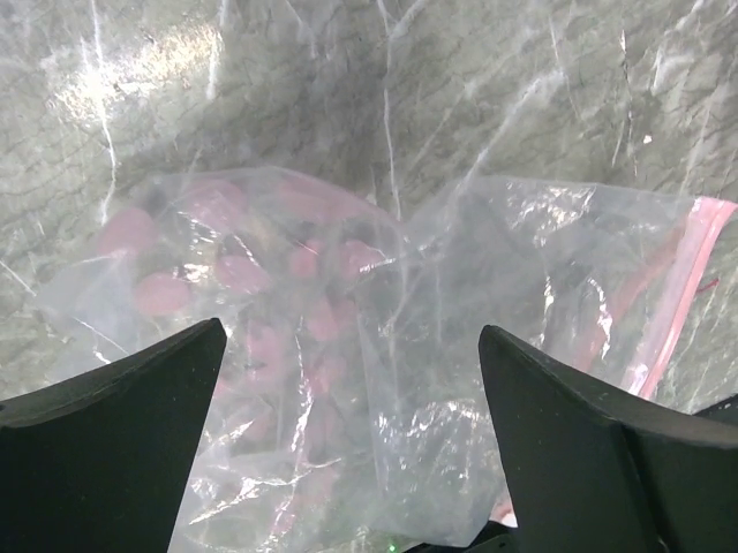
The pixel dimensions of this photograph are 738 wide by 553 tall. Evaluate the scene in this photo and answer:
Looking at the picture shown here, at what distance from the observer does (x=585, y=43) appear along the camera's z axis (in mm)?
218

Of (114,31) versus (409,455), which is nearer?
(114,31)

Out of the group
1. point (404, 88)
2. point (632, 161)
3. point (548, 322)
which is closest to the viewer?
point (404, 88)

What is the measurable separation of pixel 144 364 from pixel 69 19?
15.2 cm

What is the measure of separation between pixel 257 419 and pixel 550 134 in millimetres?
235

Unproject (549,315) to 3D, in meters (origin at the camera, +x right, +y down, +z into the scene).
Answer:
(0.117, 0.023, 0.289)

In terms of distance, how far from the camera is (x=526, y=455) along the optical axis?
107mm

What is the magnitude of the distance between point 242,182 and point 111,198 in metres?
0.06

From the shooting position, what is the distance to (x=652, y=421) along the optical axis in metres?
0.07

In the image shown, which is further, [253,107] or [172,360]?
[253,107]

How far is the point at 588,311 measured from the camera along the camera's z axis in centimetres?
29.1

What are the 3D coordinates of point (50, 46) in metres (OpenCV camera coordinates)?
(-0.124, -0.091, 0.174)

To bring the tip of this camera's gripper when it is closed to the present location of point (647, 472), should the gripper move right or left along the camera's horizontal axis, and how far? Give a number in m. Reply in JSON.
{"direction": "right", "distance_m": 0.044}

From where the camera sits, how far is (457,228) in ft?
0.82

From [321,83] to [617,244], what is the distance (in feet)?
0.64

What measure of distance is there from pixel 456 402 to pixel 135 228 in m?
0.22

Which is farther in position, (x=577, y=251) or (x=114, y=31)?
(x=577, y=251)

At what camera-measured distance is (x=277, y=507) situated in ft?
1.04

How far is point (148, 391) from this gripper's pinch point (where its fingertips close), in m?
0.07

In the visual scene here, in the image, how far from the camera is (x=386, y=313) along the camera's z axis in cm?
26.3

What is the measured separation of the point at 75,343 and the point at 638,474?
0.25 meters

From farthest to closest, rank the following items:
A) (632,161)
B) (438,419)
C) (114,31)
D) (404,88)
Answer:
(438,419) > (632,161) > (404,88) > (114,31)

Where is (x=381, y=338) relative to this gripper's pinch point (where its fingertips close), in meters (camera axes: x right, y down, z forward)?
(0.014, 0.017, 0.121)

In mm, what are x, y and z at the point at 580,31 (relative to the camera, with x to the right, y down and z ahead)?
(103, -120, 215)

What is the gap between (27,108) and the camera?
181 mm

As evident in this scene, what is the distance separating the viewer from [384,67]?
0.20m

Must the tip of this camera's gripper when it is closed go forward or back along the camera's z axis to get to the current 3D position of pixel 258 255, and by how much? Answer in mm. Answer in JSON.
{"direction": "forward", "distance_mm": 81}
